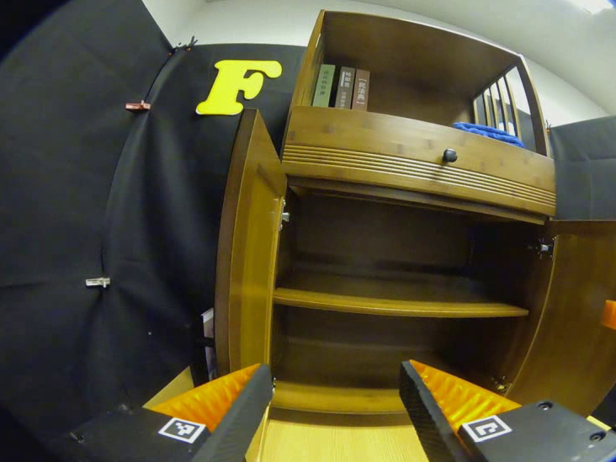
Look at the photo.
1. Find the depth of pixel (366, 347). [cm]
~79.2cm
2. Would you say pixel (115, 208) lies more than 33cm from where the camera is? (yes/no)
yes
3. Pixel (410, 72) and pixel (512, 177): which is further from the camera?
pixel (410, 72)
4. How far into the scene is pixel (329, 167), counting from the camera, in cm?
~43.0cm
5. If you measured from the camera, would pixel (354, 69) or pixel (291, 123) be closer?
pixel (291, 123)
